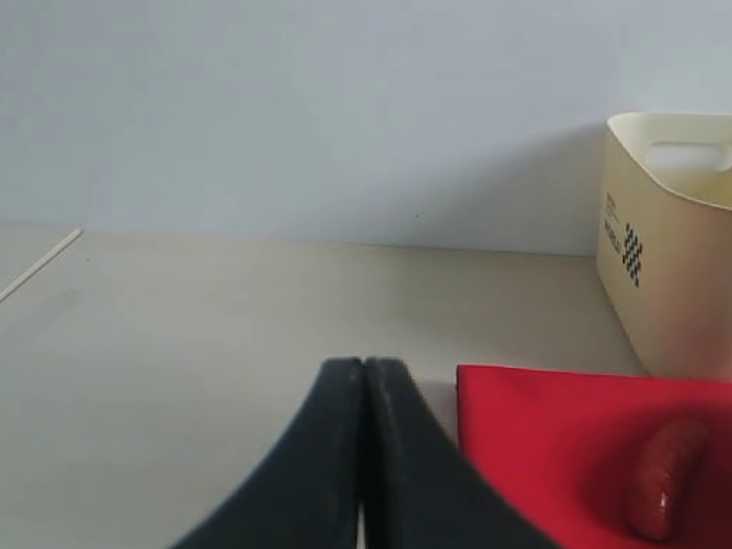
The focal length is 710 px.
Query: depth from camera for pixel (517, 210)
[centimeters]
Result: 65.3
Query: From the camera, how far is pixel (430, 59) in centimeters?
Result: 58.9
Query: What's the camera depth reading for the cloth at (554, 439) in centimeters?
Result: 41.0
Query: Would you say pixel (609, 364) sits under 100 cm away from the camera? Reply YES or NO.
Result: YES
Query: How much larger is the depth of pixel (466, 164) than that of pixel (610, 400) in centimeters?
Result: 19.4
Query: Camera-to-pixel (691, 505) range in centimeters?
Result: 36.8
Query: How far off is pixel (403, 322) from whoever took this picture in centimeters?
Result: 55.5
